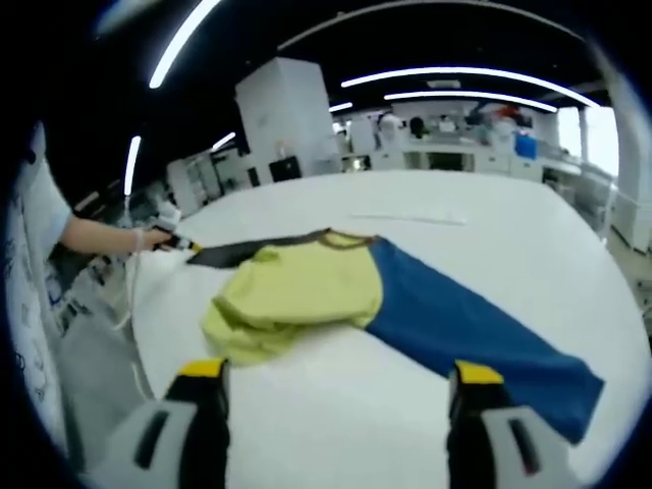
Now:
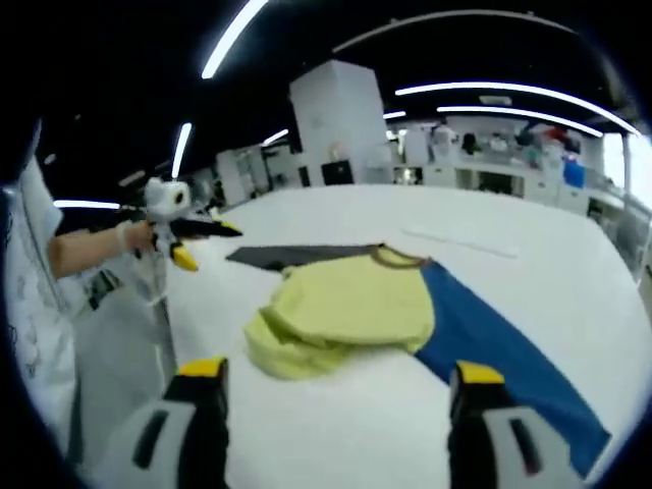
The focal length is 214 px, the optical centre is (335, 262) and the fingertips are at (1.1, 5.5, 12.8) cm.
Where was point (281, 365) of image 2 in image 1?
[234, 352]
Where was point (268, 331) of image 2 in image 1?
[222, 321]
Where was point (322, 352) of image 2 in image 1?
[271, 335]
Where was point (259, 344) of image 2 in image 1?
[212, 335]
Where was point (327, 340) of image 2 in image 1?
[276, 323]
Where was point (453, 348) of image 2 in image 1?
[404, 318]
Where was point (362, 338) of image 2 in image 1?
[311, 318]
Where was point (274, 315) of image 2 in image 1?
[225, 305]
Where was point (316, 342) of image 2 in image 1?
[265, 326]
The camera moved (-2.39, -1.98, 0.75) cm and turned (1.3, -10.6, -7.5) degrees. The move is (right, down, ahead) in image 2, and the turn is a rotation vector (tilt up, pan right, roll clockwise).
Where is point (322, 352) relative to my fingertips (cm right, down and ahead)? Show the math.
Match in image 1: (271, 335)
Lens distortion: too large to triangulate
Estimated depth ≈ 24.1 cm
Right of the camera ≈ -1.6 cm
Down from the camera ≈ 10.9 cm
From the fingertips = (right, down, depth) − fingertips = (-1.6, 10.9, 24.1) − (1.1, 5.5, 12.8) = (-2.7, 5.4, 11.3) cm
Between the fingers? no
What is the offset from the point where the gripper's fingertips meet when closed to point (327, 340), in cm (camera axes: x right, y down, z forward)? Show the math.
Match in image 1: (276, 323)
Lens distortion: small
Corrected for the turn = (276, 323) rotated by (-1.3, 10.6, 7.5) degrees = (309, 321)
Parallax in y = 321 − 340 = -19 px
Pixels from centre = 321 − 262 = 59 px
Depth = (focal length × move down − pixels from centre × move ahead) / parallax = (214 × (-1.98) − 59 × 0.75) / (-19) = (-423.72 − 44.25) / (-19) = -467.97 / (-19) = 24.6 cm
Right of the camera ≈ -1.0 cm
Down from the camera ≈ 9.5 cm
From the fingertips = (right, down, depth) − fingertips = (-1.0, 9.5, 24.6) − (1.1, 5.5, 12.8) = (-2.1, 4.0, 11.8) cm
Between the fingers? no
